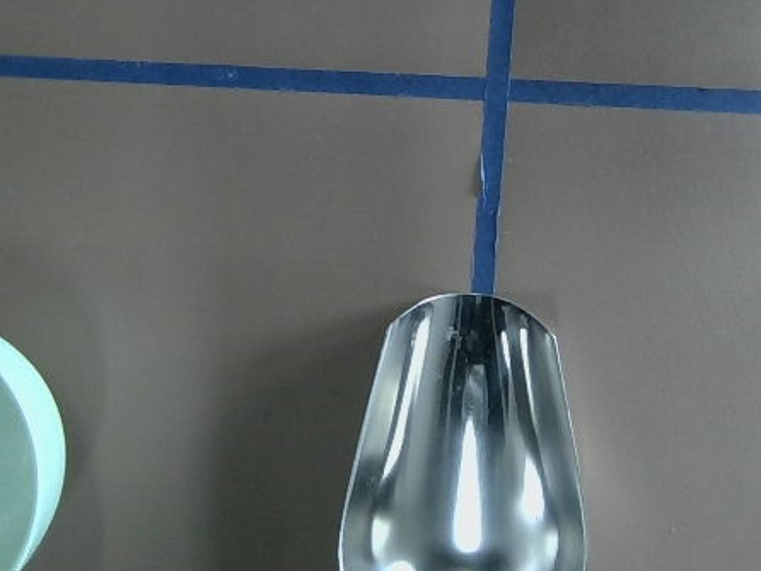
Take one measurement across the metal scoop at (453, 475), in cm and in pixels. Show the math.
Real size ~ 9.4 cm
Edge pixels: (352, 475), (577, 475)
Apparent size = 577 - 352 = 225 px
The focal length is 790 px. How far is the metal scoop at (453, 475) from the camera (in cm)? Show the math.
Distance from the camera = focal length * real size / apparent size = 790 * 9.4 / 225 = 33.0 cm
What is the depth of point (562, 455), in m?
0.332
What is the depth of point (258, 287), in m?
0.357
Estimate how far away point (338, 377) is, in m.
0.355
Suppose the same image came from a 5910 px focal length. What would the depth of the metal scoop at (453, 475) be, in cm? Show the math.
Distance from the camera = focal length * real size / apparent size = 5910 * 9.4 / 225 = 246.9 cm
